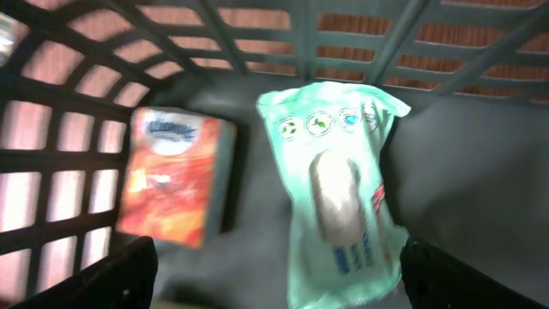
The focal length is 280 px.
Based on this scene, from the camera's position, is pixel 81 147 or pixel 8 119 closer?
pixel 8 119

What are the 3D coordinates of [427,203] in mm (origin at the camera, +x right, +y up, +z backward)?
(88, -28, -161)

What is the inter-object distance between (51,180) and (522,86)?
8.76 inches

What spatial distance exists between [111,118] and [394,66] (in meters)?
0.152

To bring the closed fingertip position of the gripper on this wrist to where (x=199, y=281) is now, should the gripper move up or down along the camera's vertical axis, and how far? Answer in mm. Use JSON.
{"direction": "down", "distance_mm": 48}

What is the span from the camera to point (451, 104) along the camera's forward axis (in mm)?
154

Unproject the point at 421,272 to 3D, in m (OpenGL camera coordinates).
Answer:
(0.043, -0.035, -0.082)

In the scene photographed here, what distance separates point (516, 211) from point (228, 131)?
0.552 feet

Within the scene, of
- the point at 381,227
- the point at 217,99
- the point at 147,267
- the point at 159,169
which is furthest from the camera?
the point at 217,99

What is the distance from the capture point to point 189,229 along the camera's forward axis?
152 mm

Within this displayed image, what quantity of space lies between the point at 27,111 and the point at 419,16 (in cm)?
15.5

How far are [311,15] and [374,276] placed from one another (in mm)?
118

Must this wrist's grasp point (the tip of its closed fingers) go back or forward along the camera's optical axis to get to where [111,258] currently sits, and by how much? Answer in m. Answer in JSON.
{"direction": "back", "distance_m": 0.020}

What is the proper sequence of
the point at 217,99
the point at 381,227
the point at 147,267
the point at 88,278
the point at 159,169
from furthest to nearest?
the point at 217,99 → the point at 159,169 → the point at 381,227 → the point at 147,267 → the point at 88,278

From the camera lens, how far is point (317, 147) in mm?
139

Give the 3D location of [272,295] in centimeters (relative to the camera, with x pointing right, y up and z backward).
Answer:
(-0.3, -8.8, -17.3)

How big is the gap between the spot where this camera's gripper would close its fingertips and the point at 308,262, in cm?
4.9

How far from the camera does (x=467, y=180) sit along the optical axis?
15.8 centimetres

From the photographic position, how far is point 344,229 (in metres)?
0.130

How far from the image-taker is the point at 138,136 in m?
0.157

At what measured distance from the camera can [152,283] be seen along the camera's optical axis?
95 millimetres

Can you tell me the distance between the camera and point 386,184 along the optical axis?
0.164 metres

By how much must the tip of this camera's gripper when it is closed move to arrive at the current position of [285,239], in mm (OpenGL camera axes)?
(6, -19, -77)

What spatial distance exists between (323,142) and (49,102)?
12.6cm

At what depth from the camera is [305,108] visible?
0.477 ft

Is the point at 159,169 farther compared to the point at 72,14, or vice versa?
the point at 159,169
